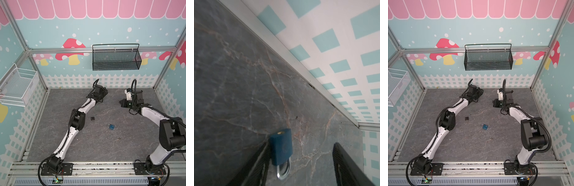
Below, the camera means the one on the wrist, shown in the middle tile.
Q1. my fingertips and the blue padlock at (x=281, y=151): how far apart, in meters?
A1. The fingertips are 0.019 meters from the blue padlock at (x=281, y=151).

